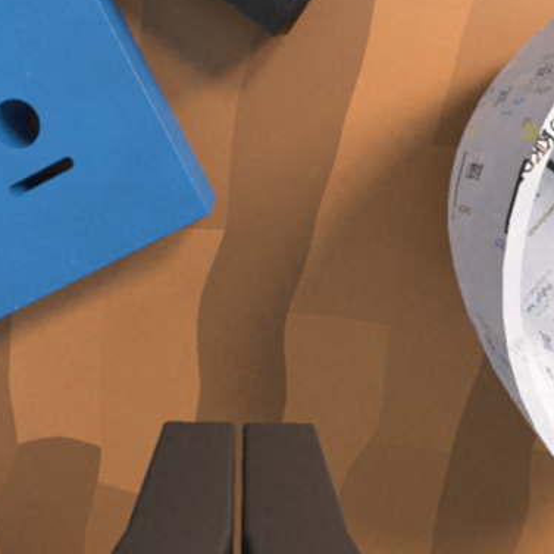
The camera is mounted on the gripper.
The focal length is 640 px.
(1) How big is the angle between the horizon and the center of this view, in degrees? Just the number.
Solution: 74
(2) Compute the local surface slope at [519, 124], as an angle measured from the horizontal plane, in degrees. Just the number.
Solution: 88
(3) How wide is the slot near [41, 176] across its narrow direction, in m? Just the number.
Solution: 0.005
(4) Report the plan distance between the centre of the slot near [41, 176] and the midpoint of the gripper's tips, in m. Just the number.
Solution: 0.088
